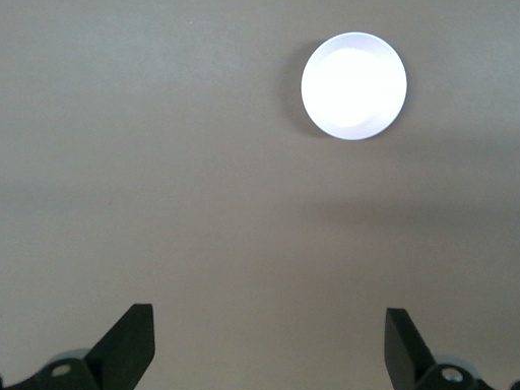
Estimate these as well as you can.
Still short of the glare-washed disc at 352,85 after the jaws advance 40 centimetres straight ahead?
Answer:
No.
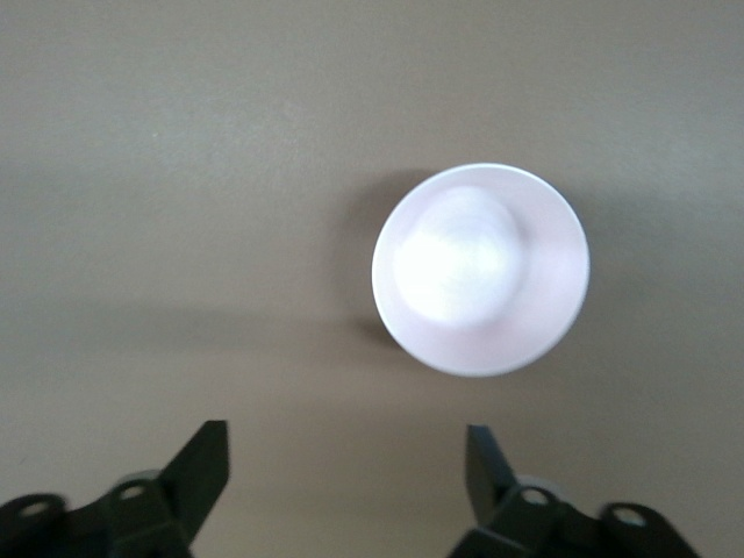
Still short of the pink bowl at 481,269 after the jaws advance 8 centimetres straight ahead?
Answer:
Yes.
